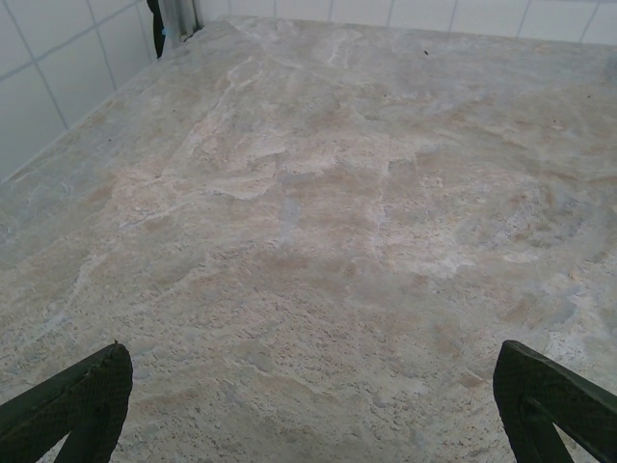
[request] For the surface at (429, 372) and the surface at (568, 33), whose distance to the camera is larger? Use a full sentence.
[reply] Comparing the surface at (568, 33) and the surface at (429, 372), the more distant object is the surface at (568, 33).
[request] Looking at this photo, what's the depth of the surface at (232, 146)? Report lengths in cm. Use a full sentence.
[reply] In camera coordinates, the surface at (232, 146) has a depth of 25.9 centimeters.
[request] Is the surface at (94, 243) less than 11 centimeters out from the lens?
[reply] no
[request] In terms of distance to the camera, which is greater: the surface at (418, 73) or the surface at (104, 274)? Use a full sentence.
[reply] Of the surface at (418, 73) and the surface at (104, 274), the one with the larger depth is the surface at (418, 73).
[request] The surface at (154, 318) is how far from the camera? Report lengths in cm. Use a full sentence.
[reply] The distance from the camera to the surface at (154, 318) is 16.3 centimeters.
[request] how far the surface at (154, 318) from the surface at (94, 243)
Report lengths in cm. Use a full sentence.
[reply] The distance from the surface at (154, 318) to the surface at (94, 243) is 6.2 centimeters.
